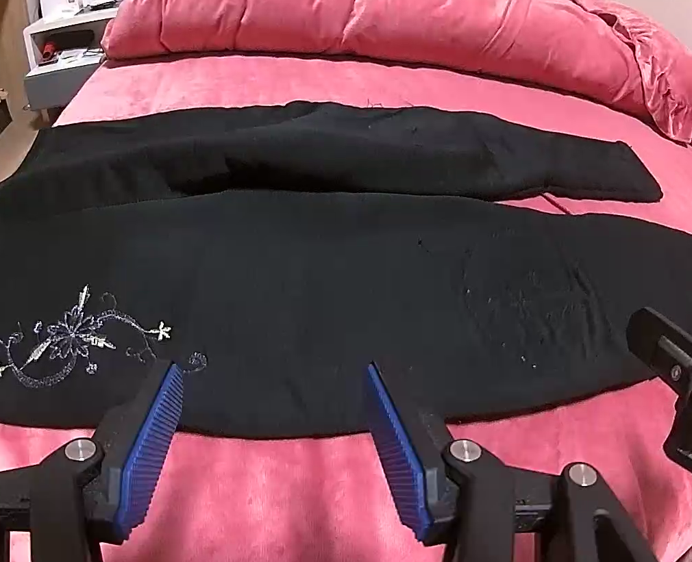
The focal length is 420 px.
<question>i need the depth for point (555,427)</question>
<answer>About 249 mm.</answer>
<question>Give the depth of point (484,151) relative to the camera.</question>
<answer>About 421 mm.</answer>
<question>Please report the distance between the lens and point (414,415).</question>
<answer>About 93 mm.</answer>
